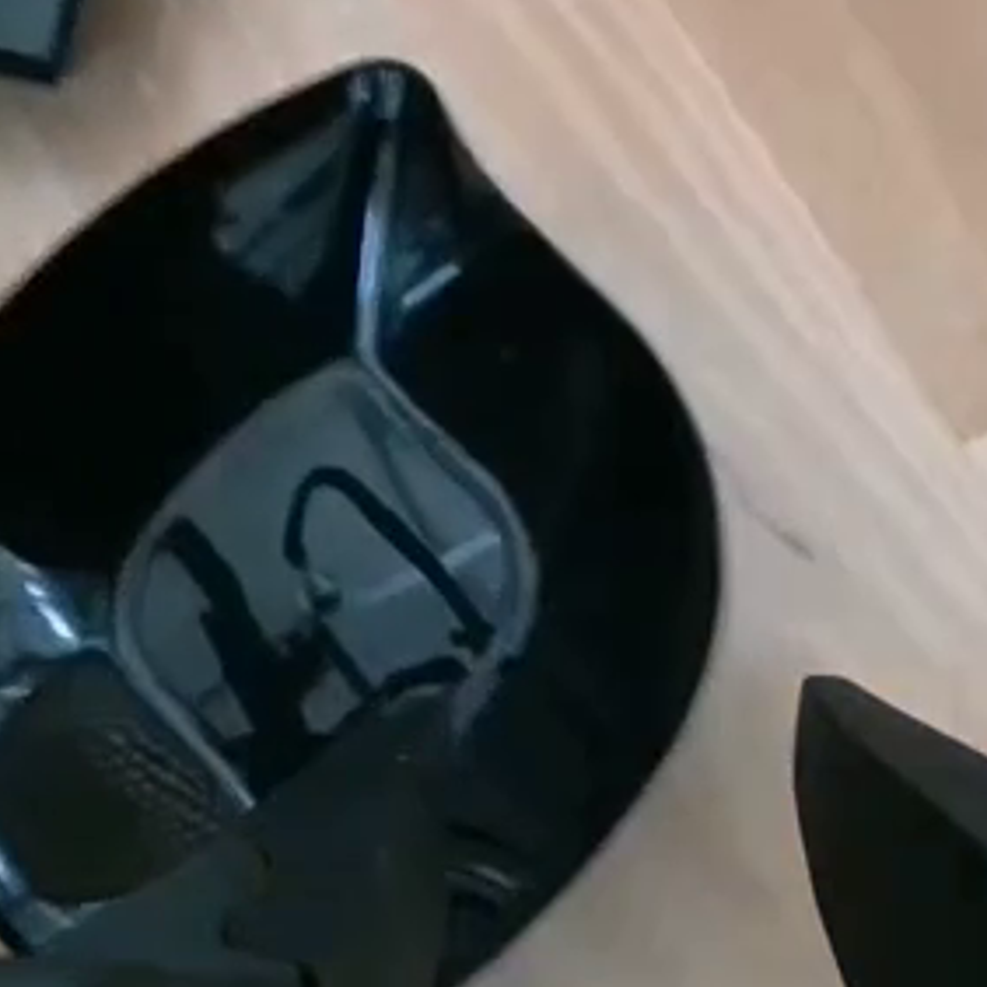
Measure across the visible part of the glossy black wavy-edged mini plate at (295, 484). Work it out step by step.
Actual span ≈ 8.4 cm
Edge pixels: (25, 286), (545, 901)
Apparent span = √((545 − 25)² + (901 − 286)²) = 805 px
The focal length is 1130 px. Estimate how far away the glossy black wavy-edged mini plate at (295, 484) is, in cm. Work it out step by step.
Depth = focal length × actual span ÷ apparent span = 1130 × 8.4 ÷ 805 = 11.8 cm
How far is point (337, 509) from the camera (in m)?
0.123
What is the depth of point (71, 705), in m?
0.121
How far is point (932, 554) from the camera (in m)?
0.133
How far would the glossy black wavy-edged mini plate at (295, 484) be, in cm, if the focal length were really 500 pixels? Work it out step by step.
Depth = focal length × actual span ÷ apparent span = 500 × 8.4 ÷ 805 = 5.2 cm
